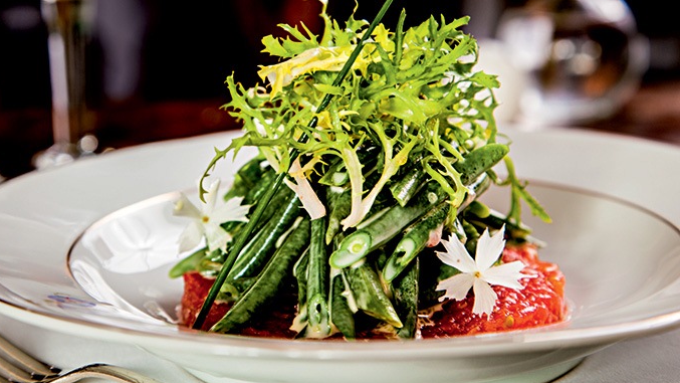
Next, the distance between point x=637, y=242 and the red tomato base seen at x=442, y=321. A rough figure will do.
96 millimeters

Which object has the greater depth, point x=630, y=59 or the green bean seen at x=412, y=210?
point x=630, y=59

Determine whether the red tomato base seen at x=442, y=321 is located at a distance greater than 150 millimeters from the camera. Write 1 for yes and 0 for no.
1

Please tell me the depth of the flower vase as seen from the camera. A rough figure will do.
777 millimeters

